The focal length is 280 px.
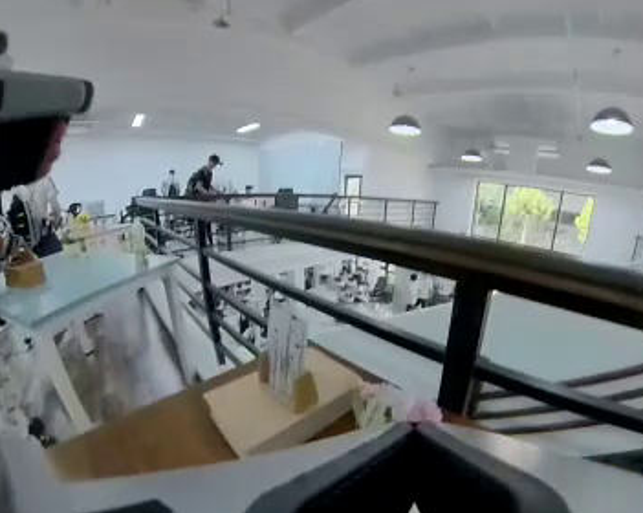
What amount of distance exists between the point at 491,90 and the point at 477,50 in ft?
3.073

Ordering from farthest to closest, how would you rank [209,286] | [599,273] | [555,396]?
1. [209,286]
2. [555,396]
3. [599,273]

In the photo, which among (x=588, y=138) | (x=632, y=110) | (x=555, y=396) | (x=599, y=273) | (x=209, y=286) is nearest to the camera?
(x=599, y=273)

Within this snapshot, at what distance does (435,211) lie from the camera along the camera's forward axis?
602.1cm

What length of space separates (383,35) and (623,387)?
5035mm

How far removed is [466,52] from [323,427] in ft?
15.922

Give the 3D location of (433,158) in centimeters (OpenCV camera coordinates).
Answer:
(245.1, -233.5, 587.6)

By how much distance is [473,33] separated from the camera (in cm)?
285.7

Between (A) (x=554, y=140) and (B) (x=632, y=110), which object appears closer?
(B) (x=632, y=110)

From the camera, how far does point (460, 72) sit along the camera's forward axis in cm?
386.2

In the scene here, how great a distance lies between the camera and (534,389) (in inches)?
12.48

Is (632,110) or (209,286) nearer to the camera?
(209,286)

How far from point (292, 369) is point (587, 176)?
21.993 ft

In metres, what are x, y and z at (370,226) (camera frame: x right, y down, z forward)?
(0.093, -0.059, 0.535)

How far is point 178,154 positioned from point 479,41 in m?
7.047

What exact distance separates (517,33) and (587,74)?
4.777 ft

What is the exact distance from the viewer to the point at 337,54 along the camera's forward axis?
4.403m

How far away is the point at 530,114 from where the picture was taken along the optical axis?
4.186 metres

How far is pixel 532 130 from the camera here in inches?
179.32

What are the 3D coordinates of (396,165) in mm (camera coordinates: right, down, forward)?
(1579, -2055, 5911)

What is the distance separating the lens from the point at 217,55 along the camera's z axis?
3880 mm

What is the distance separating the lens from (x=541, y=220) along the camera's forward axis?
4.684 metres

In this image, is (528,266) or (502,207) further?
(502,207)
